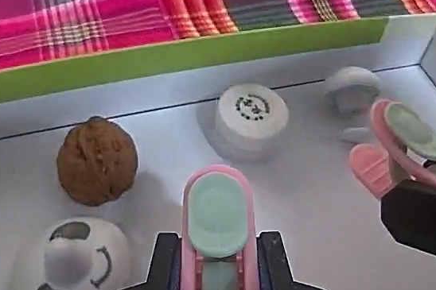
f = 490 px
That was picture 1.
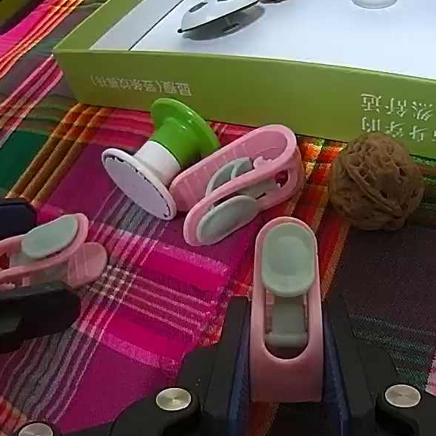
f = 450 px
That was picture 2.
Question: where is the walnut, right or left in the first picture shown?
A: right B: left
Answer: B

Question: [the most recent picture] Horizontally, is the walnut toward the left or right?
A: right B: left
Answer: A

